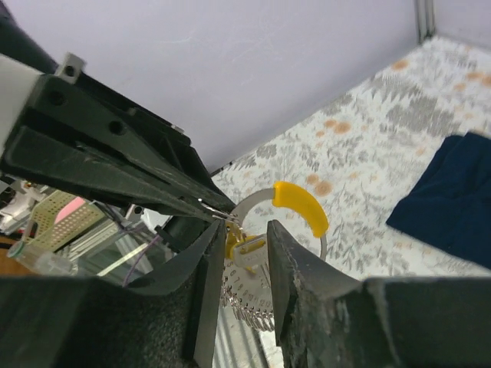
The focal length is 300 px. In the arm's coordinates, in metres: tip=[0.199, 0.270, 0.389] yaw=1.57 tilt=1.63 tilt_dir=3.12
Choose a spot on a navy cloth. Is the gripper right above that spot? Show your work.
Navy cloth: pixel (446, 211)
Spot straight below the gripper: (264, 245)
Offset right in the picture ≈ 0.157 m
Offset up in the picture ≈ 0.196 m
Picture right, in the arm's axes = (cos(yaw), sin(yaw)) = (cos(1.57), sin(1.57)) = (0.001, 1.000)
Picture up, in the arm's axes = (-sin(yaw), cos(yaw)) = (-1.000, 0.001)
Move = offset right × picture right + offset up × picture up = 0.157 × (0.001, 1.000) + 0.196 × (-1.000, 0.001) = (-0.196, 0.157) m
New position = tip + move = (0.199, 0.270) + (-0.196, 0.157) = (0.003, 0.427) m
Length of the move = √((-0.196)² + 0.157²) = 0.251 m
Lined up (within 0.02 m)? 0.251 ≥ 0.02, so no
